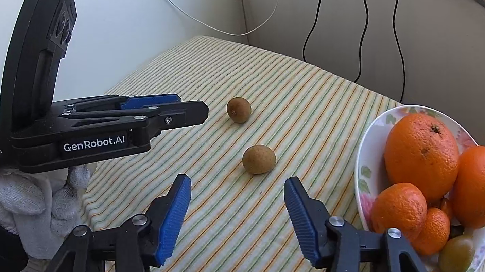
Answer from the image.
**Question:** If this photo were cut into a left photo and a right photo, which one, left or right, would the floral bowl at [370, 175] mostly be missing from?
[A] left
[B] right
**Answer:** A

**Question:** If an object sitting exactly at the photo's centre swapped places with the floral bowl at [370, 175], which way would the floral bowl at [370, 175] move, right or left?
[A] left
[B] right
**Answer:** A

